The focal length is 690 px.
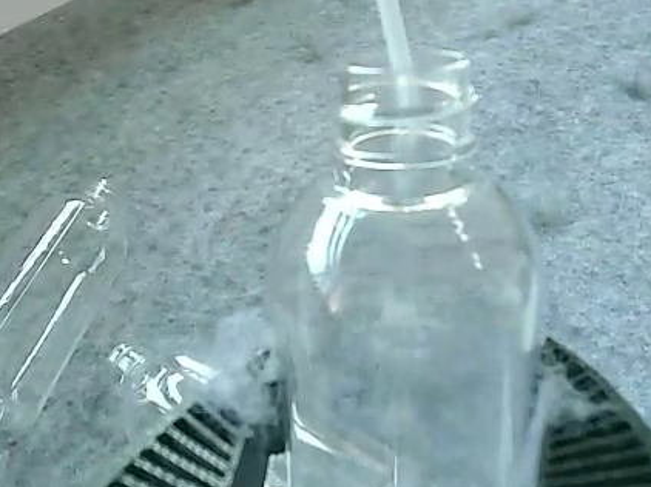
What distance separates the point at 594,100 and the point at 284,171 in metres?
0.163

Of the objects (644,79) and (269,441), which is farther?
(644,79)

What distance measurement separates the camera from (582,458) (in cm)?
9.5

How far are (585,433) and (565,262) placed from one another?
7.42 inches

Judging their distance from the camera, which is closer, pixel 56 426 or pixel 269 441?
pixel 269 441

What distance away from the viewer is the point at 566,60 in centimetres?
39.3

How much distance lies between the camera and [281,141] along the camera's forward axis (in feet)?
1.181

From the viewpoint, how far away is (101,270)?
0.978ft

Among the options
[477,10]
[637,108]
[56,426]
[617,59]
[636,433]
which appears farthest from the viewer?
[477,10]

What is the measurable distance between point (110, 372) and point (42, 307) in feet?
0.167

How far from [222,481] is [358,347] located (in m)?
0.028

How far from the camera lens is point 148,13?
49.4cm

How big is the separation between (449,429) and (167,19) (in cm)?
43.9

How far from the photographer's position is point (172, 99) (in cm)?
40.3

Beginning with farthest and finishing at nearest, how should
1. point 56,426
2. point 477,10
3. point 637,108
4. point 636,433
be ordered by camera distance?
point 477,10, point 637,108, point 56,426, point 636,433

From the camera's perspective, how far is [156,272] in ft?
0.966

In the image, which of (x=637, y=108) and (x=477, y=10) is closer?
(x=637, y=108)

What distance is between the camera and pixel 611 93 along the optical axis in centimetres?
36.5

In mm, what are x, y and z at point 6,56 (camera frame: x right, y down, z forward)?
(-210, -124, 462)

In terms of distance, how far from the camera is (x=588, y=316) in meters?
0.256

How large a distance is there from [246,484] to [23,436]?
16.5 cm

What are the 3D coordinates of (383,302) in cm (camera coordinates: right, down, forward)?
(0.9, 0.9, 10.4)

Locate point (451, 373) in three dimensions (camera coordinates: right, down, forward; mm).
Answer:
(19, 20, 106)
